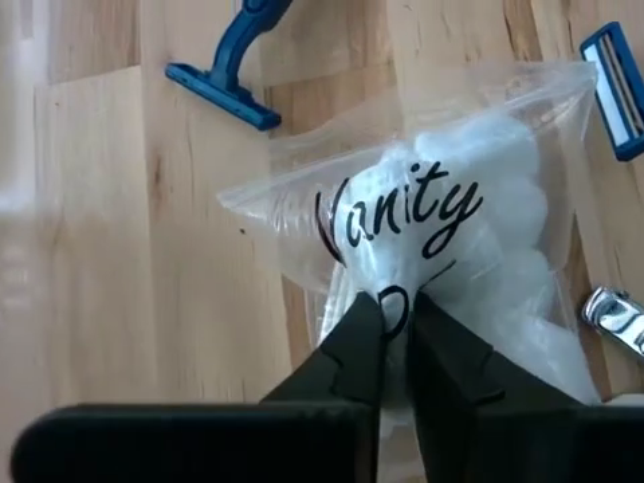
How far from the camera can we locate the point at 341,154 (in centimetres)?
12.6

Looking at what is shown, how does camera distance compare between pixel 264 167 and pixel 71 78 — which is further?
pixel 71 78

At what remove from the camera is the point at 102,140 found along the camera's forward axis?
14.8 centimetres

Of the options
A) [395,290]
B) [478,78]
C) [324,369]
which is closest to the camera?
[324,369]

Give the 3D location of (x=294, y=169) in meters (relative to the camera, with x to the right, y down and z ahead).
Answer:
(-0.008, -0.021, 0.130)

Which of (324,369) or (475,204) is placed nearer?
(324,369)

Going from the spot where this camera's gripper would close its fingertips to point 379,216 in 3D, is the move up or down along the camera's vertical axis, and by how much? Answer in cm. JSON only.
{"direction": "up", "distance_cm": 2.5}

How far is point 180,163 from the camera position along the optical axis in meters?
0.140

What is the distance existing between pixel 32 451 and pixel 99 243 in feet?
0.381

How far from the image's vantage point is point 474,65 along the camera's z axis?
0.121 metres

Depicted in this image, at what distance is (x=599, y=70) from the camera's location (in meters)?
0.106

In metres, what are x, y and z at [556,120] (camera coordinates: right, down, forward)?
(0.064, -0.033, 0.114)

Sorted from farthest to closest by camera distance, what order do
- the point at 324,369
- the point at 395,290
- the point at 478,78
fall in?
the point at 478,78 > the point at 395,290 > the point at 324,369

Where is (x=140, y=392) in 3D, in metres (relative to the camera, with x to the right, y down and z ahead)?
(-0.054, 0.045, 0.133)

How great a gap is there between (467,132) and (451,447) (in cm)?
7.0

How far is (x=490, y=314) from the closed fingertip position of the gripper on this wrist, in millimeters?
23

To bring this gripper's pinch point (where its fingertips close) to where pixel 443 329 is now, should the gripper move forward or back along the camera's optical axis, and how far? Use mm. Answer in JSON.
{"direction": "back", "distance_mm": 26}

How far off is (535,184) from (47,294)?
0.149 m

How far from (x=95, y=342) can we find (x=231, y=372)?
0.045m

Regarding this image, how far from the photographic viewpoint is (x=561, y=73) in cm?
11.5

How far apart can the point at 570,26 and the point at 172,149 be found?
123 mm

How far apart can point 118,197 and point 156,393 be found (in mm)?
62

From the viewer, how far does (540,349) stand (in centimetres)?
9.5

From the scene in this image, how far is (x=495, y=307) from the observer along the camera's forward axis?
0.098 m

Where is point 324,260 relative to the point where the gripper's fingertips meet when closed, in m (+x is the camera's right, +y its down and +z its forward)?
(-0.018, -0.015, 0.015)

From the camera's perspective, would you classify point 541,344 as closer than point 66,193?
Yes

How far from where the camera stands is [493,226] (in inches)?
3.86
